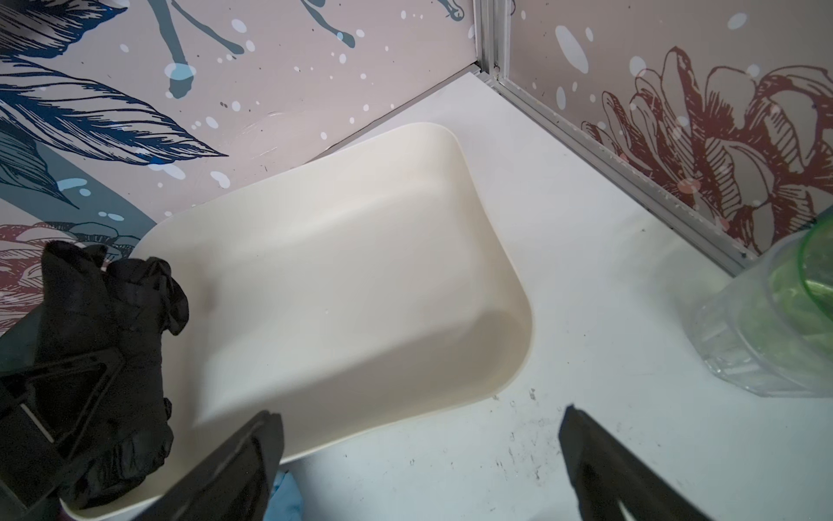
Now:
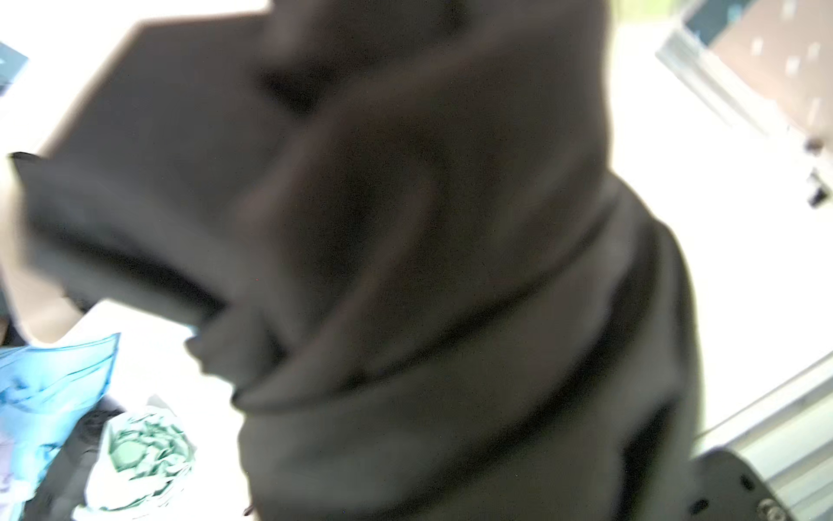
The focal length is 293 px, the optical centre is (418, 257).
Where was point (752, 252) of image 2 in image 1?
out of view
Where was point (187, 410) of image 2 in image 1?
out of view
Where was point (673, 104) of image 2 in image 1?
out of view
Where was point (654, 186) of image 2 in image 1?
out of view
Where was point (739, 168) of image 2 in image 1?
out of view
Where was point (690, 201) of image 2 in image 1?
out of view
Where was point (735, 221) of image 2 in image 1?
out of view
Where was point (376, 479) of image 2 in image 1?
moved
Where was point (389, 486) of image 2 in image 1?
moved
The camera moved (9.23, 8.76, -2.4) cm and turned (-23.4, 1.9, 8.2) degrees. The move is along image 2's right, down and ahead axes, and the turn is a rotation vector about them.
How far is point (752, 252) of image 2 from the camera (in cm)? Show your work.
Same point in image 1: out of view, so can't triangulate
Depth ≈ 21.9 cm
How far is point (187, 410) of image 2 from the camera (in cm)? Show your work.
Same point in image 1: out of view, so can't triangulate
Depth ≈ 32.2 cm
